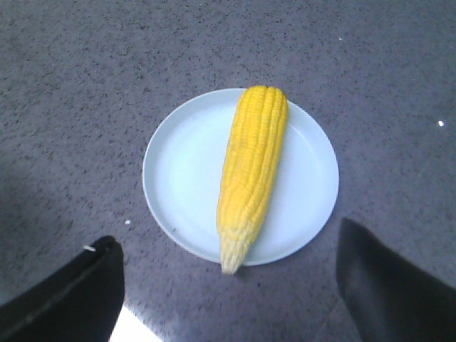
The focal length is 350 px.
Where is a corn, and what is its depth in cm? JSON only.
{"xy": [257, 135], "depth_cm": 31.3}
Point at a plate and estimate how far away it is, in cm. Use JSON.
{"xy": [184, 158], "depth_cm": 35.3}
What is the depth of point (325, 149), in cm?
34.7
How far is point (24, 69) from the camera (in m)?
0.40
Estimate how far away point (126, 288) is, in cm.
30.4
